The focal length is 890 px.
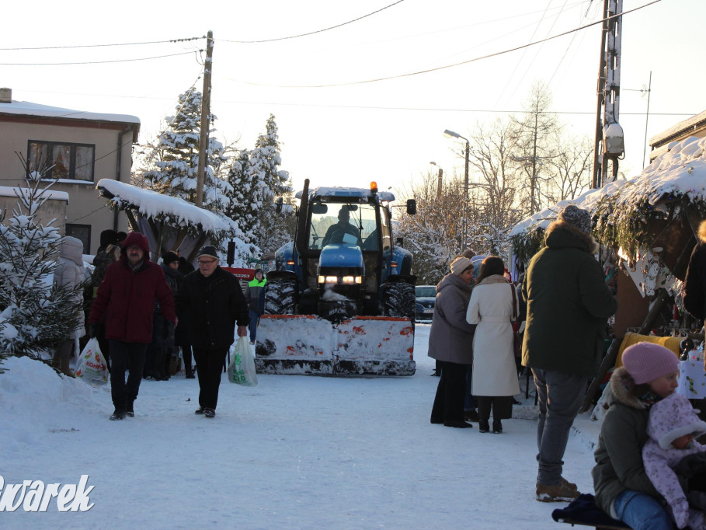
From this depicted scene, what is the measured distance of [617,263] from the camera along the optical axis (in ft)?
37.6

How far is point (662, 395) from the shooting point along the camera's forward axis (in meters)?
4.01

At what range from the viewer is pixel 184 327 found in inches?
503

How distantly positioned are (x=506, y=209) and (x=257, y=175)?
63.1ft

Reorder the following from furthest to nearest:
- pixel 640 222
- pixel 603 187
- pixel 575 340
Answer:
pixel 603 187, pixel 640 222, pixel 575 340

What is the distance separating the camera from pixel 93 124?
38487mm

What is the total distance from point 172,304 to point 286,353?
14.8ft

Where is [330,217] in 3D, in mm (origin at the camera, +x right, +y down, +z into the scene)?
(-403, -841, 15961)

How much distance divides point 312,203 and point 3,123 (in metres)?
26.6

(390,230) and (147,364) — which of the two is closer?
(147,364)

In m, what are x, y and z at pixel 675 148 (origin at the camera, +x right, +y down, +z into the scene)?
(3.58, -1.29, 9.84)

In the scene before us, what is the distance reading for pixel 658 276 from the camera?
9366 millimetres

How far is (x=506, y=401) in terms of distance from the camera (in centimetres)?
936

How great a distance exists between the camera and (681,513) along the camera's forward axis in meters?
3.69

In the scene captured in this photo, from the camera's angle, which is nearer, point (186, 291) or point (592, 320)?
point (592, 320)

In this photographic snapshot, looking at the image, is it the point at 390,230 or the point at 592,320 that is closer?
the point at 592,320

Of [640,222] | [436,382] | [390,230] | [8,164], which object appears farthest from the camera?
[8,164]

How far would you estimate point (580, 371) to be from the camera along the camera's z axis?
5899 millimetres

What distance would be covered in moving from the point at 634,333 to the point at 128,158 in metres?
32.8

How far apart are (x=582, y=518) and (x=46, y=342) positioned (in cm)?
733

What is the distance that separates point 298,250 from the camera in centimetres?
1580

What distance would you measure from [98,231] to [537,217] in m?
26.8

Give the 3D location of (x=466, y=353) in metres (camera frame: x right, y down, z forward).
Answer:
(1.20, 0.93, 9.43)
